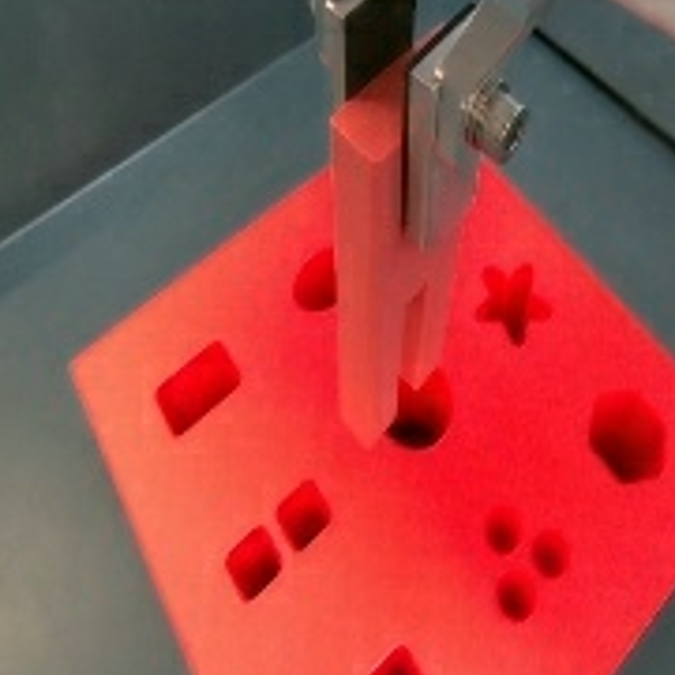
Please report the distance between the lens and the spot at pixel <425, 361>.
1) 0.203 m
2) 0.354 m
1) 0.203 m
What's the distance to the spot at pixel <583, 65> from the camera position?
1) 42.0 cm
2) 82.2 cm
1) 42.0 cm
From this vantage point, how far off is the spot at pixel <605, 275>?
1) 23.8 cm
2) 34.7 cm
2) 34.7 cm
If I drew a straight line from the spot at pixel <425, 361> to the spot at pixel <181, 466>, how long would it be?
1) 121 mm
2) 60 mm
1) 121 mm
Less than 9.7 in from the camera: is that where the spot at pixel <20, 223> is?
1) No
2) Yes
1) No
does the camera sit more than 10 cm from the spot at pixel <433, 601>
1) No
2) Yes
2) Yes
